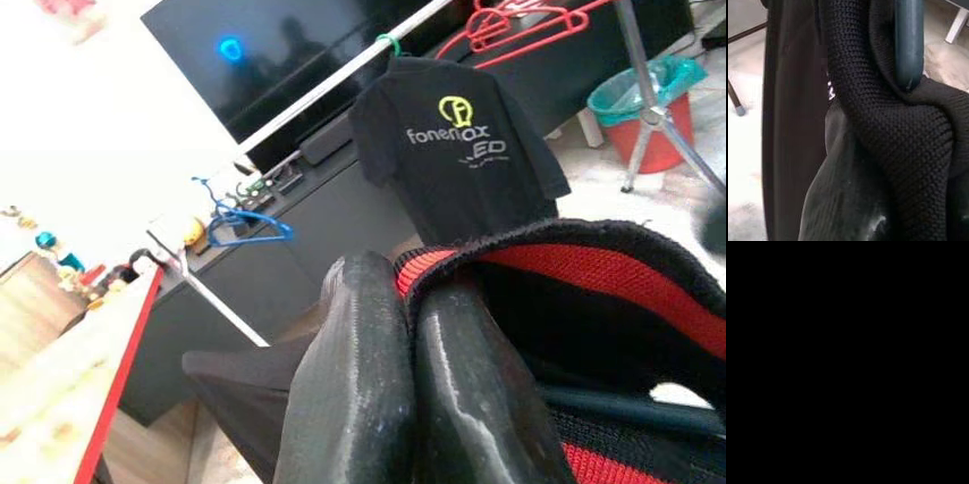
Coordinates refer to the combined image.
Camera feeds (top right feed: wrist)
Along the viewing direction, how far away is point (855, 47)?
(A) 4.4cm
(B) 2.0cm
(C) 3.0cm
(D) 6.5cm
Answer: (D)
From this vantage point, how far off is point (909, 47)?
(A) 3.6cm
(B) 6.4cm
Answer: (B)
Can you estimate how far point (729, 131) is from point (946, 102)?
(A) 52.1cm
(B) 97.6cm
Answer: (B)
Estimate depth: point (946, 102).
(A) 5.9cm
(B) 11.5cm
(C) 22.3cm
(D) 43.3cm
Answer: (A)
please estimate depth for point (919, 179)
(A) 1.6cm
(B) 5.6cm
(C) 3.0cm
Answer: (B)
